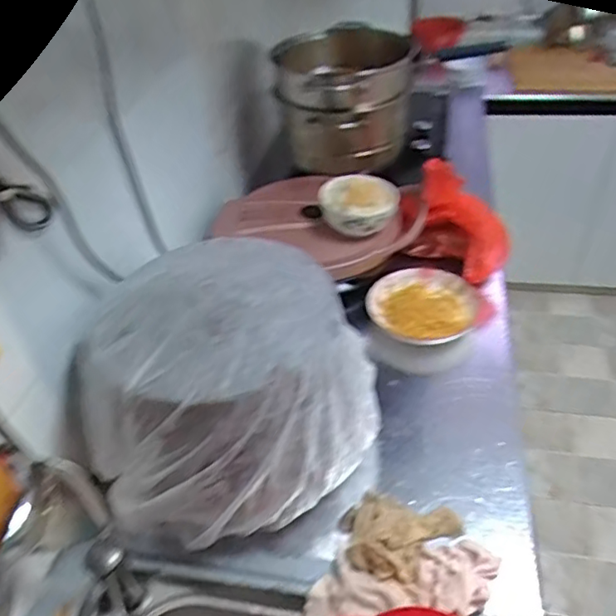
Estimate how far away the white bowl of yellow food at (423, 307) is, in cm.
104.1
